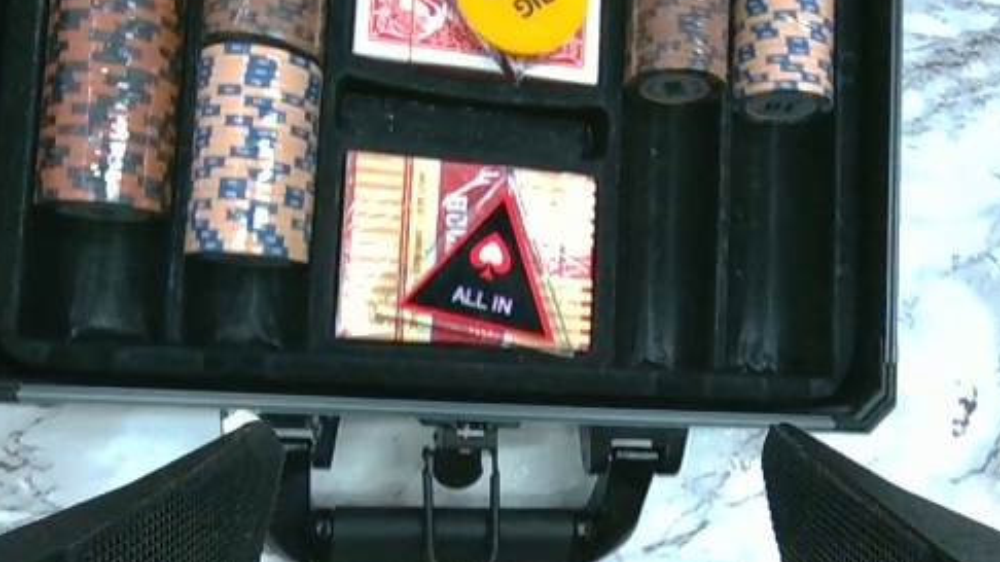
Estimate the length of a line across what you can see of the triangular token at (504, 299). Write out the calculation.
Real span ≈ 4.8 cm
Endpoints: (452, 247), (548, 343)
Span in pixels = √((548 - 452)² + (343 - 247)²) = 136 px
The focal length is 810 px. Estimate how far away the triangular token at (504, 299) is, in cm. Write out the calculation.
Depth = focal length × real span / span in pixels = 810 × 4.8 / 136 = 28.6 cm
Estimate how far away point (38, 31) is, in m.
0.25
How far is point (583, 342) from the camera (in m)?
0.30
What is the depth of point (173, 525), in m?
0.11
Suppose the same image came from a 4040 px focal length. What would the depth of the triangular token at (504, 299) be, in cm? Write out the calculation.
Depth = focal length × real span / span in pixels = 4040 × 4.8 / 136 = 142.6 cm
